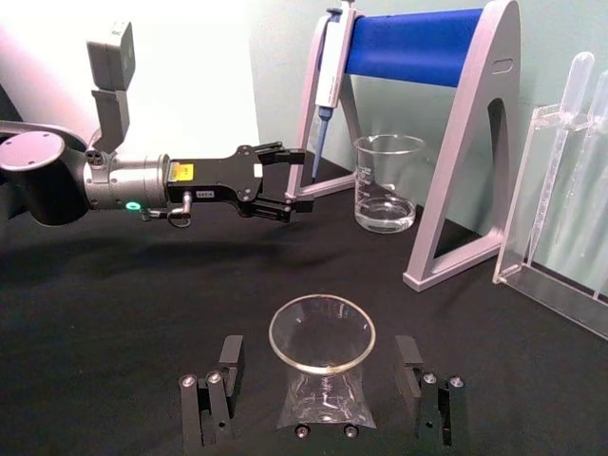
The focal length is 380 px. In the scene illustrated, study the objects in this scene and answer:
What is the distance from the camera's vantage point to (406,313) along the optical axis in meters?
0.374

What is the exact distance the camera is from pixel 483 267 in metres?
0.437

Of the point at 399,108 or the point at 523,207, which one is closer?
the point at 523,207

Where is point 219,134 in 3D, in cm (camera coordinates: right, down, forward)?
(-23.6, -27.1, 107.7)

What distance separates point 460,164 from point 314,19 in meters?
0.497

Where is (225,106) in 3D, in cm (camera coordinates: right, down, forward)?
(-21.3, -34.0, 104.5)

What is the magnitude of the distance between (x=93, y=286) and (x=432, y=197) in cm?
39.5

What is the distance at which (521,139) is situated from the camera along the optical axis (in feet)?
1.352

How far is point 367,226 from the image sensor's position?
0.525 m

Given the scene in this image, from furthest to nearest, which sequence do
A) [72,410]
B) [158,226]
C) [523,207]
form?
[158,226] > [523,207] > [72,410]

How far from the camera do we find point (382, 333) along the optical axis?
0.352m

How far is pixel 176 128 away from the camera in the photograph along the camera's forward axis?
102.3 cm

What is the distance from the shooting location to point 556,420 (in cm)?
26.8

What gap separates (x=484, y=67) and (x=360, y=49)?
185 mm

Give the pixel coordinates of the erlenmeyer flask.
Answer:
[323,404]

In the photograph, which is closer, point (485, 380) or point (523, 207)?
point (485, 380)

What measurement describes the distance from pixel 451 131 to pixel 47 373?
16.90 inches

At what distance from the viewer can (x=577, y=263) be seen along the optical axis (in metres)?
0.396
